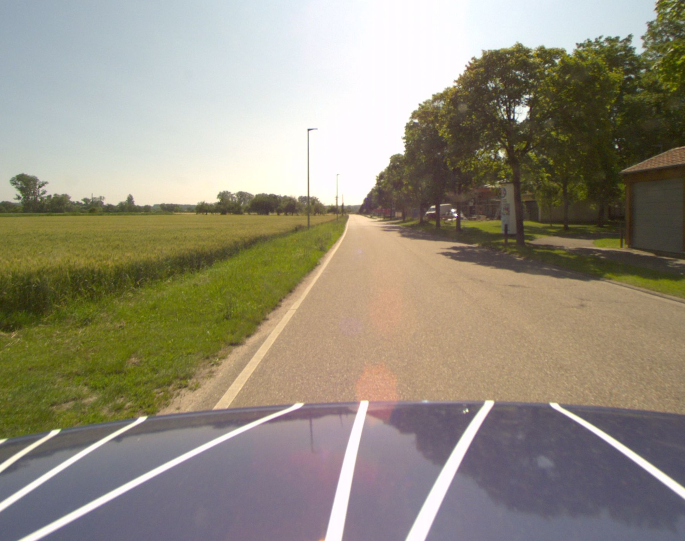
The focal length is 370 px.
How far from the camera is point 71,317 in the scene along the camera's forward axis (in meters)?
5.47

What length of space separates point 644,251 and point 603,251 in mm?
1363

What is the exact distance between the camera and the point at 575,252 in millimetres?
14730

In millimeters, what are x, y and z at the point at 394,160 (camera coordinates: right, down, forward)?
(4979, -10421, 33813)

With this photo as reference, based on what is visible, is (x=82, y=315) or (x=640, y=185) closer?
(x=82, y=315)

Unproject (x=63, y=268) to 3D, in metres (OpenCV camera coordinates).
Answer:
(-4.60, -0.07, 6.51)

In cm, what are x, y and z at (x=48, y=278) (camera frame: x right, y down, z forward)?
(-449, 8, 606)

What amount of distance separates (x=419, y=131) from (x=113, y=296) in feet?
83.2

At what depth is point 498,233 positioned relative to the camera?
2669 cm

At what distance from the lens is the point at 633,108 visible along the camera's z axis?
23.3 m

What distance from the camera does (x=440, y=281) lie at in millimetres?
8699

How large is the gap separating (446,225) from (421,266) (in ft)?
98.0

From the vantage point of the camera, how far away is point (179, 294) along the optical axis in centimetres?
788

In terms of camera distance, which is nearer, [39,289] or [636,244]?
[39,289]

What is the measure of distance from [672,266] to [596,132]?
5.18m

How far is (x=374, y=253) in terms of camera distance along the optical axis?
14.6 m

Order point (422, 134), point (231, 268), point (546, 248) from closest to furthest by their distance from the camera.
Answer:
1. point (231, 268)
2. point (546, 248)
3. point (422, 134)

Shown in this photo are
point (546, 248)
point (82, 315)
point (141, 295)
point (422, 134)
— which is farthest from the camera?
point (422, 134)

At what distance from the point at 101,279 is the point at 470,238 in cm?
2005

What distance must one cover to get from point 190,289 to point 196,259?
8.04 feet

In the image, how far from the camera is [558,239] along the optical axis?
2065 centimetres

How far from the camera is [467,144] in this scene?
1427cm

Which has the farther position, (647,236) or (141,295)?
(647,236)
